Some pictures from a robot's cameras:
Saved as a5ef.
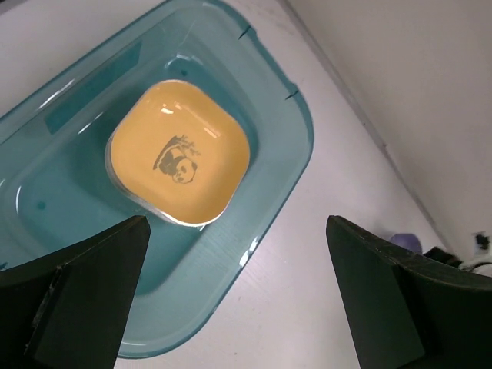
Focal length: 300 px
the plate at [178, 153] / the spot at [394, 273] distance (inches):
12.1
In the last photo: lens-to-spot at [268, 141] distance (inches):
18.4
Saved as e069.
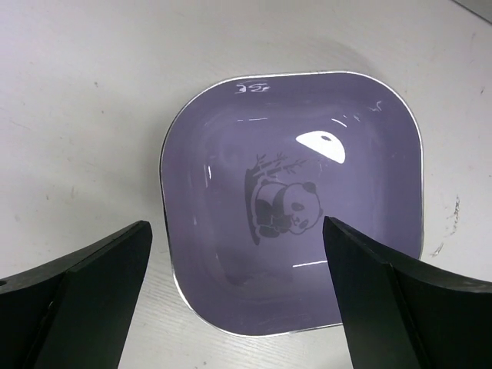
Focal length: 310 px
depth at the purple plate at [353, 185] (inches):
7.7
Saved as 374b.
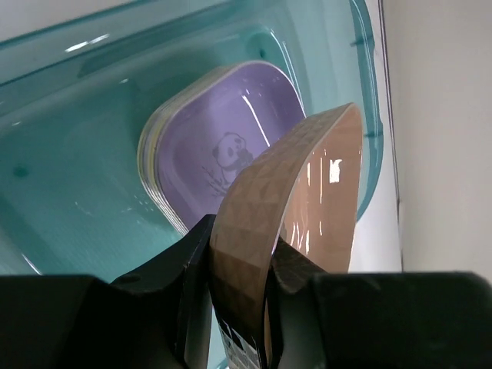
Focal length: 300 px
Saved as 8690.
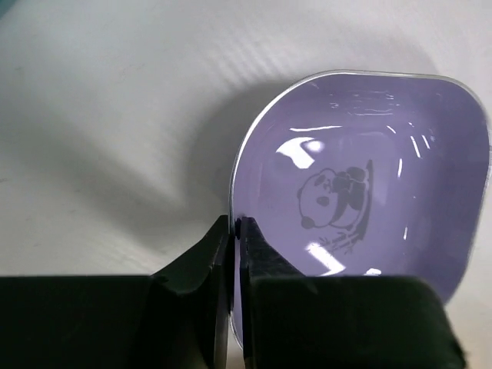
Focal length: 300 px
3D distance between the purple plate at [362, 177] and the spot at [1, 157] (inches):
6.8
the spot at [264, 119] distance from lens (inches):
5.6
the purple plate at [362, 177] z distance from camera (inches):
6.7
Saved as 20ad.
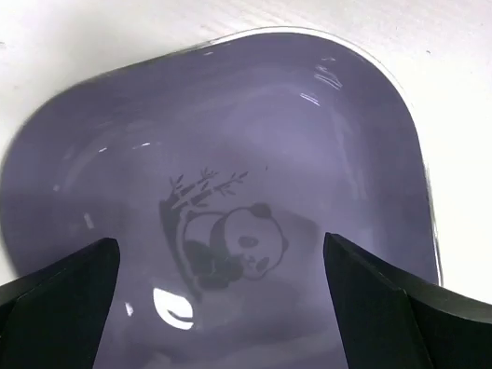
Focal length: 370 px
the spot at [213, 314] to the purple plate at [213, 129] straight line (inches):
3.5
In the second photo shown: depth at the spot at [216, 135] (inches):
7.1
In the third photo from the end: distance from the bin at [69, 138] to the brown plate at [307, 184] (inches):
6.7
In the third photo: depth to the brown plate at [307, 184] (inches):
8.0
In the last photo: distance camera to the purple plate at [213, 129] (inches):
6.2
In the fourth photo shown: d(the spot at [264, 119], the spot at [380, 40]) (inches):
3.0
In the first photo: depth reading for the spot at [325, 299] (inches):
20.0
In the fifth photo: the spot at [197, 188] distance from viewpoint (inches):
6.5
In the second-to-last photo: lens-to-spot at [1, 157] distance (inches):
4.8
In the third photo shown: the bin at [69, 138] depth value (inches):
8.3
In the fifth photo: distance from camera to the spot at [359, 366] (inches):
4.3
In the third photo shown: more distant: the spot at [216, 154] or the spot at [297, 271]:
spot at [216, 154]
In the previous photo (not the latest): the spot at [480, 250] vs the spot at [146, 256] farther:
spot at [480, 250]
